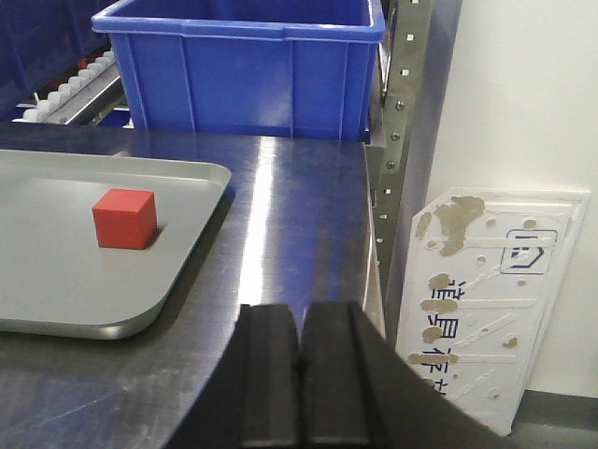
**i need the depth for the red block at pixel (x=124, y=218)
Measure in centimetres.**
35.3 cm

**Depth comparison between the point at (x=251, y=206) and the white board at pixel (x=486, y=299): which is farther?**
the white board at pixel (x=486, y=299)

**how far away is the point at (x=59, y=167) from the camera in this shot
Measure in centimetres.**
49.2 cm

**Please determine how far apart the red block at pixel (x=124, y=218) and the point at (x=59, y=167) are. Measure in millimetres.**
191 mm

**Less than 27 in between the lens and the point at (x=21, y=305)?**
yep

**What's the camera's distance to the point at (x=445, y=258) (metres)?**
0.930 m

